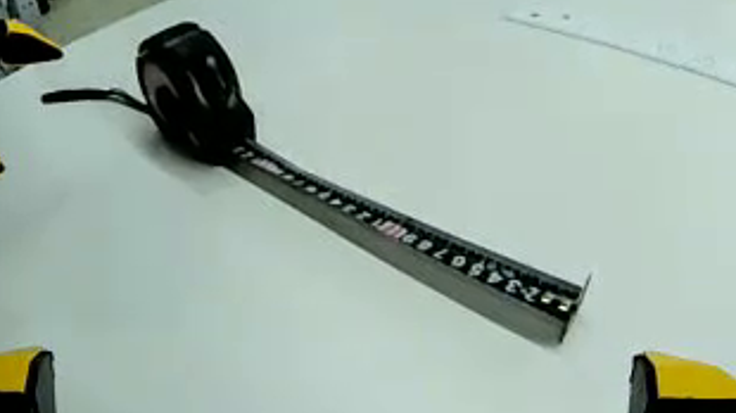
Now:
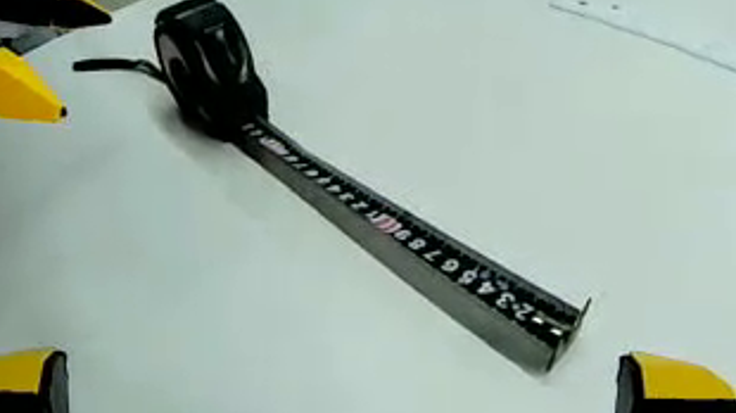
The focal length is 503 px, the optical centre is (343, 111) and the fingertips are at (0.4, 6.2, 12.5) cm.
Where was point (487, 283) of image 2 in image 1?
[495, 273]
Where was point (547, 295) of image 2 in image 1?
[550, 278]
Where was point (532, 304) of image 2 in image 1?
[538, 287]
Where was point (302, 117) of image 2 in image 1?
[284, 136]
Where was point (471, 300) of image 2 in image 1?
[482, 288]
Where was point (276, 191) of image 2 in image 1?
[273, 207]
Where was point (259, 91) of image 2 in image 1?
[247, 115]
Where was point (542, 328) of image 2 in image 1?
[550, 306]
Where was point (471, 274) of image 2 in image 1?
[478, 266]
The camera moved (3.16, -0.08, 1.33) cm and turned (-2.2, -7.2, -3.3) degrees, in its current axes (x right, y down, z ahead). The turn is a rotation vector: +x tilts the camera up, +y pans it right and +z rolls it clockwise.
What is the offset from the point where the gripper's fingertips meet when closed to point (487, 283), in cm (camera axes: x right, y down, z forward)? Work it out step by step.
Match in image 1: (495, 273)
Lens distortion: noticeable, but triangulation still works here
Without the rotation = (495, 273) rotated by (2.2, 7.2, 3.3) degrees = (555, 269)
Parallax in x = 555 - 487 = 68 px
Pixels from centre = 555 - 343 = 212 px
Depth = (focal length * move right - pixels from centre * move ahead) / parallax = (503 * 3.16 - 212 * 1.33) / 68 = (1589.48 - 281.96) / 68 = 1307.52 / 68 = 19.2 cm
Right of the camera: about 5.9 cm
Down from the camera: about 7.1 cm
From the fingertips = (right, down, depth) - fingertips = (5.9, 7.1, 19.2) - (0.4, 6.2, 12.5) = (5.5, 0.9, 6.7) cm
Between the fingers? no
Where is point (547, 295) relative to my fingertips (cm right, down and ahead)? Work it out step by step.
Match in image 1: (550, 278)
Lens distortion: noticeable, but triangulation still works here
Without the rotation = (550, 278) rotated by (2.2, 7.2, 3.3) degrees = (615, 280)
Parallax in x = 615 - 547 = 68 px
Pixels from centre = 615 - 343 = 272 px
Depth = (focal length * move right - pixels from centre * move ahead) / parallax = (503 * 3.16 - 272 * 1.33) / 68 = (1589.48 - 361.76) / 68 = 1227.72 / 68 = 18.1 cm
Right of the camera: about 8.2 cm
Down from the camera: about 7.4 cm
From the fingertips = (right, down, depth) - fingertips = (8.2, 7.4, 18.1) - (0.4, 6.2, 12.5) = (7.8, 1.2, 5.6) cm
Between the fingers? no
